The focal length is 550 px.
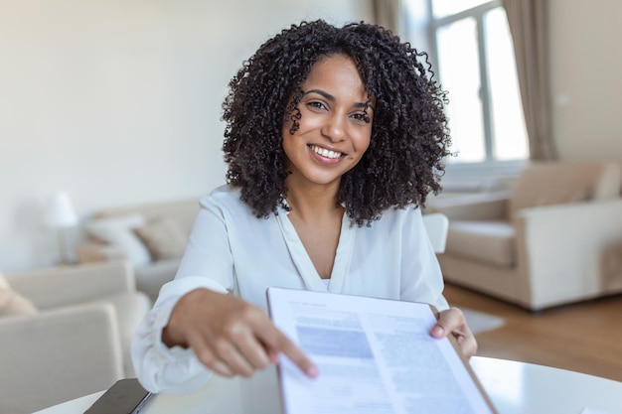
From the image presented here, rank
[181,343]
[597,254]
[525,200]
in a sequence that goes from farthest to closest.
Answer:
[525,200], [597,254], [181,343]

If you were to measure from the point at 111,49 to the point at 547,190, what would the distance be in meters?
3.66

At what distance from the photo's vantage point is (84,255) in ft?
12.5

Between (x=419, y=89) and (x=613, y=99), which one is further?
(x=613, y=99)

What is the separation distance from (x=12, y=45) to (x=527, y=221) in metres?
3.96

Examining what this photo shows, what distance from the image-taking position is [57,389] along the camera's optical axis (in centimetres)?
184

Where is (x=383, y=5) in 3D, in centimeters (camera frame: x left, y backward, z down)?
(-76, -575, -213)

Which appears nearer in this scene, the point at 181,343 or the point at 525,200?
the point at 181,343

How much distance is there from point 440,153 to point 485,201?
3.21 metres

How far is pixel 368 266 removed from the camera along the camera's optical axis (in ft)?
3.63

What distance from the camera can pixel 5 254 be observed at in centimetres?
428

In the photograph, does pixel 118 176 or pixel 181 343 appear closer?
pixel 181 343

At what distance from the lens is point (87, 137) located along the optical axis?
4.55m

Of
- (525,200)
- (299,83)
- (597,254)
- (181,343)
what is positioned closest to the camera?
(181,343)

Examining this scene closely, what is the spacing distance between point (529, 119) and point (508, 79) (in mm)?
665

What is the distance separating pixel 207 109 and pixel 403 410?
474 centimetres

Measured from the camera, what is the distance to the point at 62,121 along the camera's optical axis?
14.6 ft

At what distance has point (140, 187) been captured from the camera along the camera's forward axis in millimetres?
4793

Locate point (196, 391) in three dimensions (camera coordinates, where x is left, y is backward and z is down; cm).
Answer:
(19, -91, 31)

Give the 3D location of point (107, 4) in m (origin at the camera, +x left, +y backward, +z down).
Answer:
(1.72, -4.62, -1.72)

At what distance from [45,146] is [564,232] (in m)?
3.86

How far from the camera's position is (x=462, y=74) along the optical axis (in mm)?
5434

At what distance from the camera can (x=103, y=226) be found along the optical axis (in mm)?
3896
